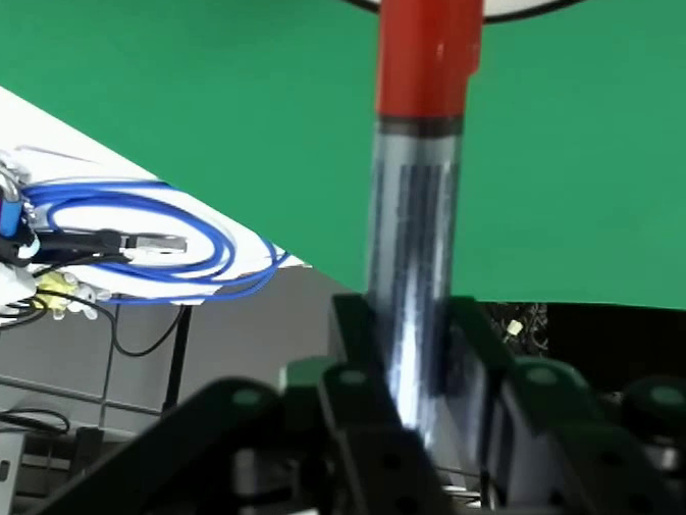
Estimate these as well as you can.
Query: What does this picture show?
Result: A dark gripper holds a pen-like object with a red end and a clear, silvery body over a green surface, with a coiled cable on a white surface to the left.
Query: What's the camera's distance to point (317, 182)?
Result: 0.478 m
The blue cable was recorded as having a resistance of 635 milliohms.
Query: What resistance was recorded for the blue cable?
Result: The recorded resistance was 635 milliohms.
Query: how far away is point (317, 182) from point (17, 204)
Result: 0.248 m
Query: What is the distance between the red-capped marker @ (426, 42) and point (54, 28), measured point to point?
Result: 0.264 m
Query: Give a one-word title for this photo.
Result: Gripping
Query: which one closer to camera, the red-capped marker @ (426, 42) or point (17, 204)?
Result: the red-capped marker @ (426, 42)
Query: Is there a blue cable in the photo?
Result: Yes, a blue cable lies in loops on the left side.
